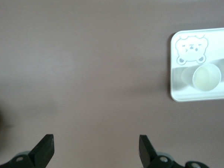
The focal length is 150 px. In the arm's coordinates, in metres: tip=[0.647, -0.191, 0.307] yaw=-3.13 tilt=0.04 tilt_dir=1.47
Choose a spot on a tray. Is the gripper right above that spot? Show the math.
Tray: pixel (194, 95)
Spot straight below the gripper: (102, 93)
Error right in the picture ≈ 0.301 m
Error up in the picture ≈ -0.010 m
Picture right, in the arm's axes = (cos(yaw), sin(yaw)) = (cos(-3.13), sin(-3.13)) = (-1.000, -0.012)
Picture up, in the arm's axes = (-sin(yaw), cos(yaw)) = (0.012, -1.000)
Move = error right × picture right + error up × picture up = 0.301 × (-1.000, -0.012) + (-0.010) × (0.012, -1.000) = (-0.301, 0.006) m
Goal = tip + move = (0.647, -0.191) + (-0.301, 0.006) = (0.346, -0.185) m
Distance to move = √((-0.301)² + 0.006²) = 0.301 m
Lined up (within 0.02 m)? 0.301 ≥ 0.02, so no
